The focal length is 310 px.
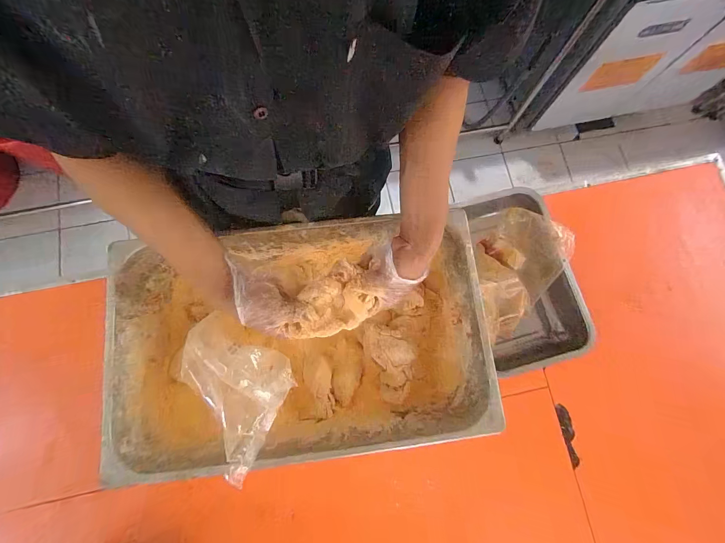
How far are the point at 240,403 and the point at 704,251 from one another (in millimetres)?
1033

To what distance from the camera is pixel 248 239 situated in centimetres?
47.2

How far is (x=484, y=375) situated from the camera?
445mm

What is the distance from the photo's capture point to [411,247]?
1.338ft

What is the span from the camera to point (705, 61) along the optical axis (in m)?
1.097

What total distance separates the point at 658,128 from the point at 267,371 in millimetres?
1904

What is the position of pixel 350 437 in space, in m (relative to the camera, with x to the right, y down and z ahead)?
(-0.017, 0.235, 0.445)

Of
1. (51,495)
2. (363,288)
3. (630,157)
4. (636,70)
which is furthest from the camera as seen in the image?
(630,157)

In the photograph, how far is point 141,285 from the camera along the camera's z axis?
0.488 m

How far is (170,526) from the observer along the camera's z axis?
594 millimetres

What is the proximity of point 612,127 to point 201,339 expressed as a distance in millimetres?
1922

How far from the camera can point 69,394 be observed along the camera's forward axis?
2.099 ft

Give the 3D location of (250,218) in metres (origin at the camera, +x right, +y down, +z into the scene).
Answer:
(-0.150, -0.071, 0.418)

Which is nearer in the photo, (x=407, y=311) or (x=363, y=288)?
(x=363, y=288)

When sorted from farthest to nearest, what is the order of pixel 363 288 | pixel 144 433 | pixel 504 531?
pixel 504 531 → pixel 144 433 → pixel 363 288

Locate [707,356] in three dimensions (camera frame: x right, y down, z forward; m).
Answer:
(0.749, 0.184, 0.681)

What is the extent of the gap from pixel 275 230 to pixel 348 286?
147 mm

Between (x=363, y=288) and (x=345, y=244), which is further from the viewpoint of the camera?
(x=345, y=244)

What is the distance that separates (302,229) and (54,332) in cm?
60.5

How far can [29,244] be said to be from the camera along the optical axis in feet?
4.829

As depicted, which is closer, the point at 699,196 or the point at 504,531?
the point at 504,531

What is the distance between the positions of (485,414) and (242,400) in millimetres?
323

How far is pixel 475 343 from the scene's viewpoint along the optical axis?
0.463 meters
